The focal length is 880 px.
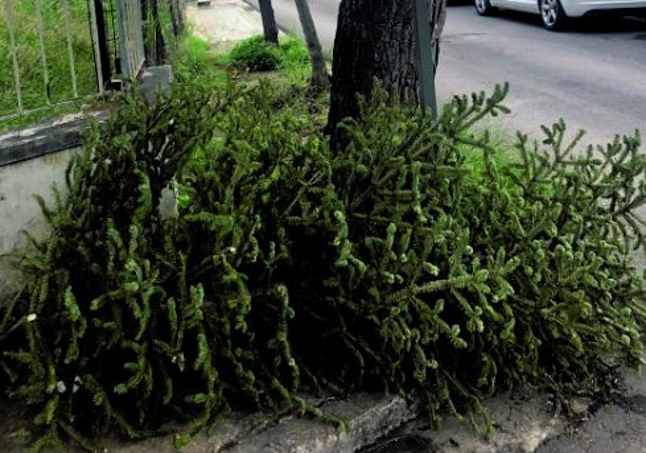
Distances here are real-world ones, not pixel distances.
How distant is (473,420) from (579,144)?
465 centimetres

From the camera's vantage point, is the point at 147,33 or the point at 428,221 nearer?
the point at 428,221

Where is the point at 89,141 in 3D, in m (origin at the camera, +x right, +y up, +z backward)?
(-0.90, 0.33, -3.37)

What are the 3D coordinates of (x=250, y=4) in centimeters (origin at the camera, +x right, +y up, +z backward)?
(-164, 502, -1991)

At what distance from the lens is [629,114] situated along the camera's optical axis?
8435mm

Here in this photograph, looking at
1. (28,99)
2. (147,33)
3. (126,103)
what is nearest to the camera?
(126,103)

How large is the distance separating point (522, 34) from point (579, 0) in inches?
38.6

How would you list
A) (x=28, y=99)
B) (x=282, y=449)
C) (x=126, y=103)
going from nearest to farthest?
1. (x=282, y=449)
2. (x=126, y=103)
3. (x=28, y=99)

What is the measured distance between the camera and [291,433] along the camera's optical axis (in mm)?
3184

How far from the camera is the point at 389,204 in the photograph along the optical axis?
343 centimetres

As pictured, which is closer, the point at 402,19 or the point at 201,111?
the point at 201,111

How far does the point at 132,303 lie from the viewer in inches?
117

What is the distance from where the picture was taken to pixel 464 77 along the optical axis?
10.6 meters

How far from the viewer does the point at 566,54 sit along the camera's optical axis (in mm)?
11847

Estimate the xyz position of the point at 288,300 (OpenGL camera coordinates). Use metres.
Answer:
(-0.13, -0.28, -3.35)

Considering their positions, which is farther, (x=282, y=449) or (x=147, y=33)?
(x=147, y=33)

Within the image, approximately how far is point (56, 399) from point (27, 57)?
8.85ft

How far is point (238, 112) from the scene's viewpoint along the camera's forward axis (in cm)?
366

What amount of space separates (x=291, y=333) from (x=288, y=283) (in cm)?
20

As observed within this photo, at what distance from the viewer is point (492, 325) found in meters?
3.41

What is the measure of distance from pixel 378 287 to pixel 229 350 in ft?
1.99

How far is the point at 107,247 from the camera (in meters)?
3.12

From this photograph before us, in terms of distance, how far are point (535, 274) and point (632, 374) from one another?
778 millimetres
